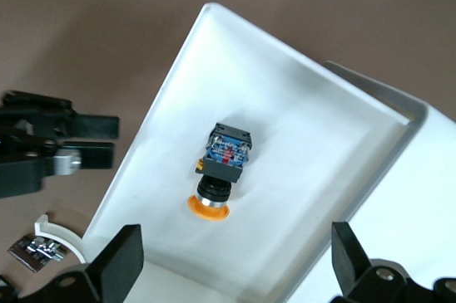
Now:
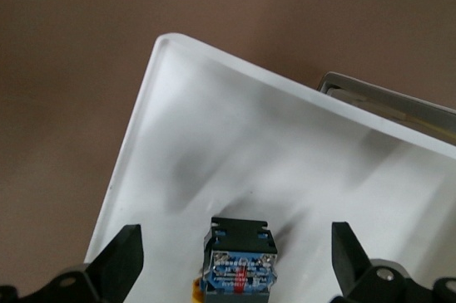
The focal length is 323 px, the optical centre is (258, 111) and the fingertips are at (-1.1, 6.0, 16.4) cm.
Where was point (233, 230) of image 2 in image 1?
[227, 129]
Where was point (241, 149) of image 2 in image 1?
[244, 85]
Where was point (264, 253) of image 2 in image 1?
[243, 141]
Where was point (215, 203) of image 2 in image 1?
[220, 114]
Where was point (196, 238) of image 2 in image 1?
[205, 134]
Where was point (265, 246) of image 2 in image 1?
[245, 139]
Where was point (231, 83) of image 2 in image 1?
[250, 44]
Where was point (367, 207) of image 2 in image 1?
[316, 137]
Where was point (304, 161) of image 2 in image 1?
[283, 99]
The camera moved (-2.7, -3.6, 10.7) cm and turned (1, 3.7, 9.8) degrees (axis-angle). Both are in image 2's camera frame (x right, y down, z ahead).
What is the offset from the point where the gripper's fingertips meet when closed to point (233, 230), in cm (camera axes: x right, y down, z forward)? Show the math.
In image 1: (227, 129)
Lens distortion: small
With the camera's turn undone = (227, 129) rotated by (-1, -3.7, -9.8) degrees = (210, 142)
Disparity in y = 142 - 230 = -88 px
Pixels from centre = 142 - 111 = 31 px
Depth = (focal length * move down - pixels from centre * move ahead) / disparity = (323 * (-3.6) - 31 * 10.7) / (-88) = (-1162.8 - 331.7) / (-88) = -1494.5 / (-88) = 17.0 cm
Right of the camera = (x - centre x) * depth / focal length = (233 - 258) * 17.0 / 323 = -1.3 cm
Down from the camera = (y - centre y) * depth / focal length = (230 - 111) * 17.0 / 323 = 6.3 cm
Offset = (right, down, depth) - fingertips = (-1.3, 6.3, 17.0) - (-1.1, 6.0, 16.4) = (-0.2, 0.3, 0.6) cm
Between the fingers? yes
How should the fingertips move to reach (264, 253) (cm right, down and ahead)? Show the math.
In image 1: (243, 141)
Lens distortion: small
With the camera's turn undone = (243, 141) rotated by (-1, -3.7, -9.8) degrees = (228, 151)
Disparity in y = 151 - 253 = -102 px
Pixels from centre = 151 - 111 = 40 px
Depth = (focal length * move down - pixels from centre * move ahead) / disparity = (323 * (-3.6) - 40 * 10.7) / (-102) = (-1162.8 - 428) / (-102) = -1590.8 / (-102) = 15.6 cm
Right of the camera = (x - centre x) * depth / focal length = (264 - 258) * 15.6 / 323 = 0.3 cm
Down from the camera = (y - centre y) * depth / focal length = (253 - 111) * 15.6 / 323 = 6.9 cm
Offset = (right, down, depth) - fingertips = (0.3, 6.9, 15.6) - (-1.1, 6.0, 16.4) = (1.4, 0.9, -0.8) cm
Between the fingers? yes
